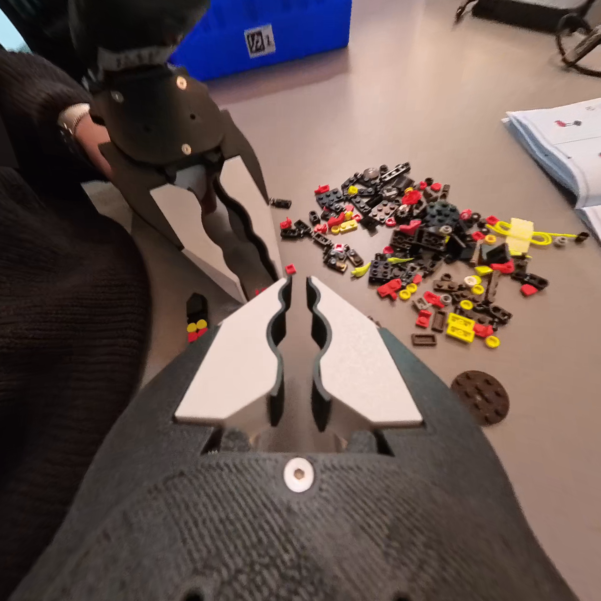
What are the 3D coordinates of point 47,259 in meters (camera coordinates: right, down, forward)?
(-0.193, -0.031, 0.192)

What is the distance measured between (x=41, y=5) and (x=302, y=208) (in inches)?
44.08

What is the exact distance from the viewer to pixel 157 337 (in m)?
0.216

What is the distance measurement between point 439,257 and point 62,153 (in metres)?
0.336

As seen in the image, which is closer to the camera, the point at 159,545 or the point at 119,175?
the point at 159,545

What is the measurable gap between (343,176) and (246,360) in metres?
0.248

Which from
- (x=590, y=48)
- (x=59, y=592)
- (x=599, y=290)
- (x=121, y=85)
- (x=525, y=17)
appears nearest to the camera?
(x=59, y=592)

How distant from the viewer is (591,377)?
158mm

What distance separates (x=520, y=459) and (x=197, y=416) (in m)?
0.184

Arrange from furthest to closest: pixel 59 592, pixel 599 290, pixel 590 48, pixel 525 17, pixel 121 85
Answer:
pixel 525 17 > pixel 590 48 > pixel 599 290 > pixel 121 85 > pixel 59 592

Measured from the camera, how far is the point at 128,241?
253 millimetres

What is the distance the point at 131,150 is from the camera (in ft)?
0.506

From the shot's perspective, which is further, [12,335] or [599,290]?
[599,290]

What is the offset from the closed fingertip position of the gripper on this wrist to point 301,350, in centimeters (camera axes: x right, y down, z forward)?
(0.1, 5.3, 4.0)

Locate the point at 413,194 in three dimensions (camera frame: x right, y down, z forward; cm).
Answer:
(10.4, -9.7, 23.2)

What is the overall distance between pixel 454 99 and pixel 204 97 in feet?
0.954

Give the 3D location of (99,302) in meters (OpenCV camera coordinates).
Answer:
(-0.156, 0.002, 0.196)

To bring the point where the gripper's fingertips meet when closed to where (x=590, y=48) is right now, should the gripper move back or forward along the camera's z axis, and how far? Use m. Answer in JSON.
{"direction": "forward", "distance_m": 0.118}

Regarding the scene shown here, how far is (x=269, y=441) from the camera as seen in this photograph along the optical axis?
16.9 centimetres

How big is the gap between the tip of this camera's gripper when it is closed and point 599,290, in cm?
21.4

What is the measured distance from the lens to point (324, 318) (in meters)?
0.099

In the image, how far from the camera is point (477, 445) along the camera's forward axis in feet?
0.192

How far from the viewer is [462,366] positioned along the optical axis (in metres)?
0.171

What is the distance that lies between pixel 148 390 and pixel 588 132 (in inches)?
15.28

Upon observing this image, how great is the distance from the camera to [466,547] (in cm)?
4.1

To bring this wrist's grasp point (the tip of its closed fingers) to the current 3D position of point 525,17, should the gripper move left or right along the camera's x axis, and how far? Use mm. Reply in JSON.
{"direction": "right", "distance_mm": 294}

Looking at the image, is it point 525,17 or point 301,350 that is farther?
point 525,17
